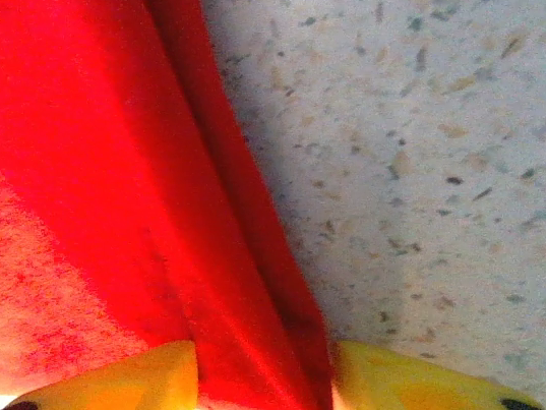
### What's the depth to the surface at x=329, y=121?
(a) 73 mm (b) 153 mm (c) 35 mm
a

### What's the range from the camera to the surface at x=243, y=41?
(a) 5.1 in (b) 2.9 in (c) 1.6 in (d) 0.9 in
b

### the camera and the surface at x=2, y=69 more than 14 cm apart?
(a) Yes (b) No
b

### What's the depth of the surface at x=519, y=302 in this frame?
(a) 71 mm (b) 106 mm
a

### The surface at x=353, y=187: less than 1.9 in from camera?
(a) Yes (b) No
b

